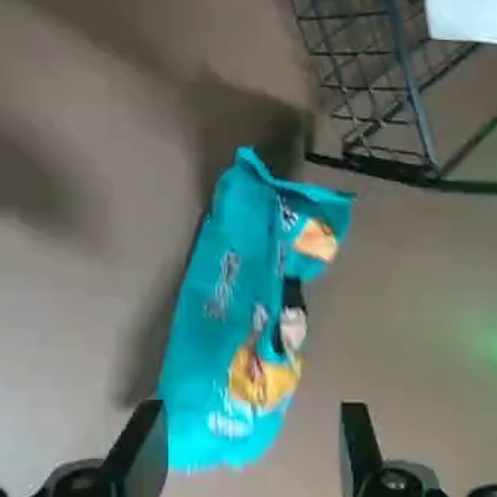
How far does the teal chips packet at <248, 311> extend at its longest in cm? Number only.
Answer: 10.7
check: width of the teal chips packet at <248, 311> < 7 cm? Return a boolean.
Answer: True
